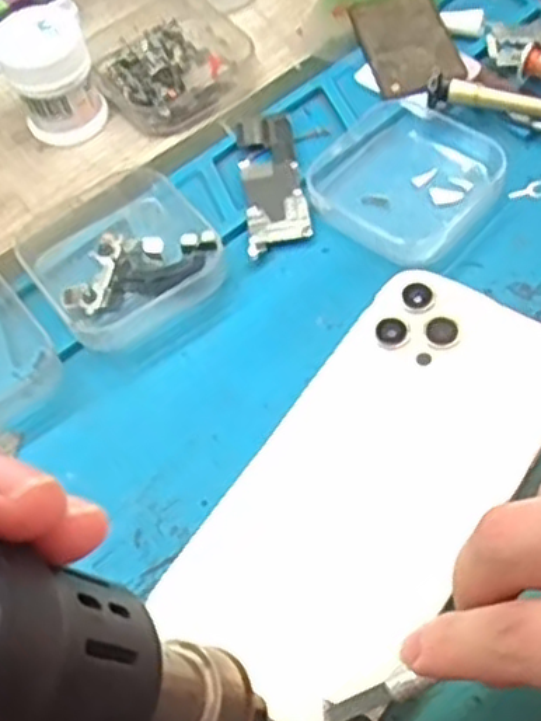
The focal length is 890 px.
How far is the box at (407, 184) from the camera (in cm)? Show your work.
Endpoints: (337, 138), (479, 223)
Physical size ≈ 6.4 cm
Apparent size = √((479 - 337)² + (223 - 138)²) = 165 px
Depth = focal length × physical size / apparent size = 890 × 6.4 / 165 = 34.5 cm
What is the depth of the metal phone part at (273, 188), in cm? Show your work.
Endpoints: (265, 115), (281, 245)
Physical size ≈ 5.2 cm
Apparent size = √((281 - 265)² + (245 - 115)²) = 131 px
Depth = focal length × physical size / apparent size = 890 × 5.2 / 131 = 35.3 cm
